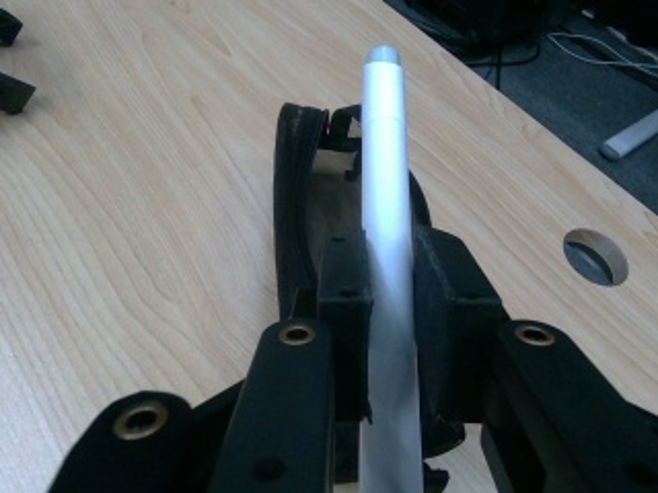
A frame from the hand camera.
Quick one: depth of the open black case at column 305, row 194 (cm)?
22.5 cm.

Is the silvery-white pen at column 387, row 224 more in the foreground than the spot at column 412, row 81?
Yep.

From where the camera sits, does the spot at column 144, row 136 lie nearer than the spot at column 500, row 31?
Yep.

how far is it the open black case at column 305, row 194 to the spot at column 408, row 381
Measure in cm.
14.4 cm.

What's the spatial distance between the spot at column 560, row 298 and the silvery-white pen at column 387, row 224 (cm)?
23.3 cm.

